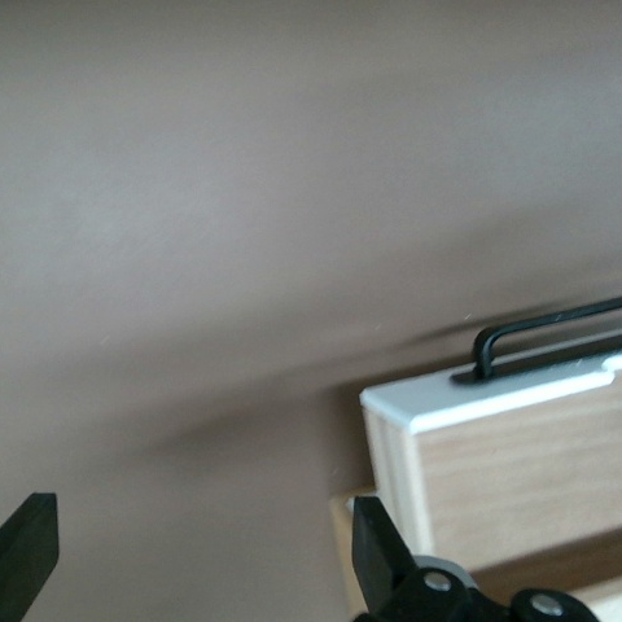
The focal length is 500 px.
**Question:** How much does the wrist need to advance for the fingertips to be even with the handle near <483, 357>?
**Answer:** ~7.5 in

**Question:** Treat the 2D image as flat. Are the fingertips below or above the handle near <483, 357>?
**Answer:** below

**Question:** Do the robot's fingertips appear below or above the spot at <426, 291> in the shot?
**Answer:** below

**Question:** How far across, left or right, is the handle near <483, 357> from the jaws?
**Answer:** right 7.2 in

